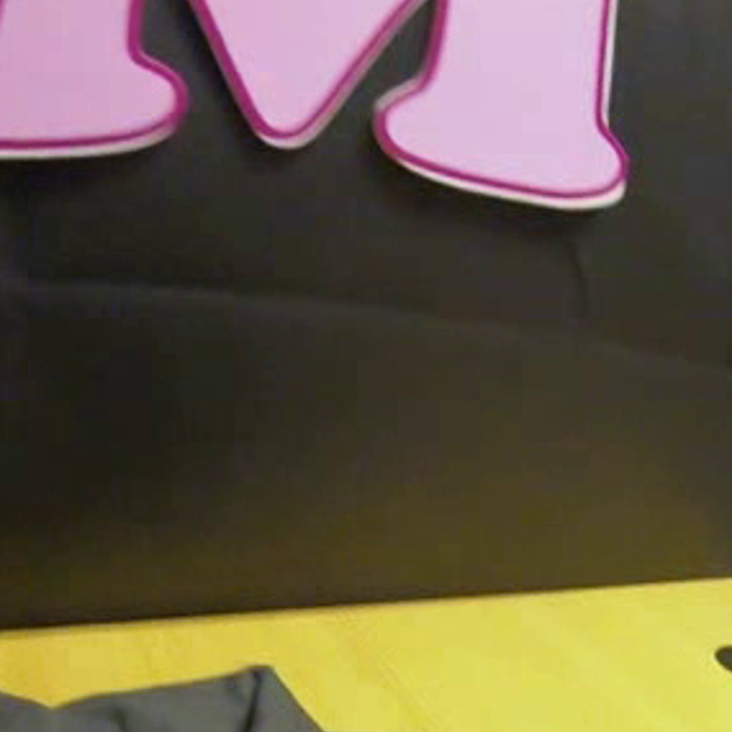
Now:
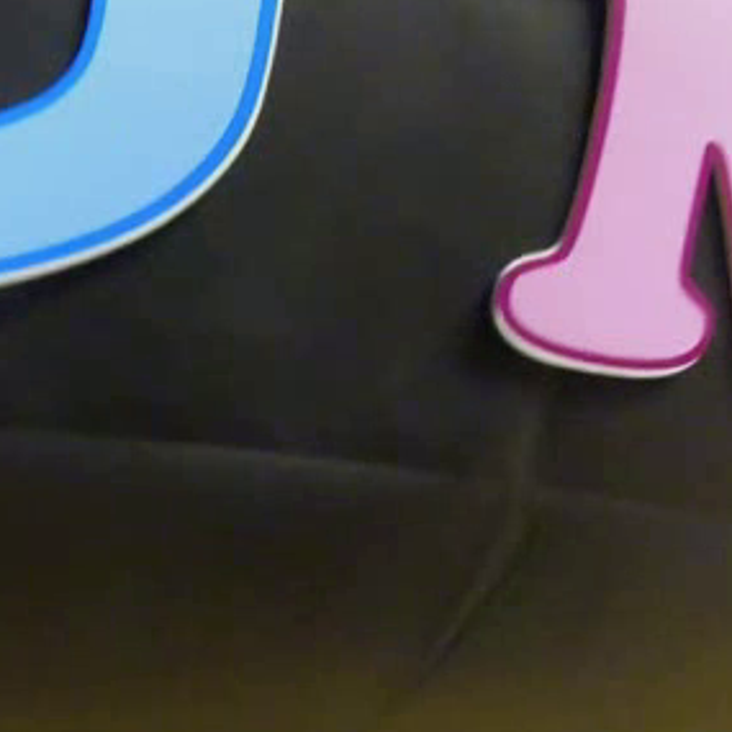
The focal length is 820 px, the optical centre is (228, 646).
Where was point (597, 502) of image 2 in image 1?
[103, 295]
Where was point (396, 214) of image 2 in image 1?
out of view
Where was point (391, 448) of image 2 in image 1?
out of view
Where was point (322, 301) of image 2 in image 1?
out of view
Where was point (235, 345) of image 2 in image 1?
out of view
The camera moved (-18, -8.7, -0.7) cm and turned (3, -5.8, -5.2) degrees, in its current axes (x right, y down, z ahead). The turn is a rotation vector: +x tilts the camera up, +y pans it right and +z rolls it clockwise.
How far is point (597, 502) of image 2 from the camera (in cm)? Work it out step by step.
Same point in image 1: (103, 295)
Lens distortion: too large to triangulate
Estimated depth ≈ 35.6 cm
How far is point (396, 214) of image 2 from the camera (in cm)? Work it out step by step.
Same point in image 1: out of view, so can't triangulate
Estimated depth ≈ 24.9 cm
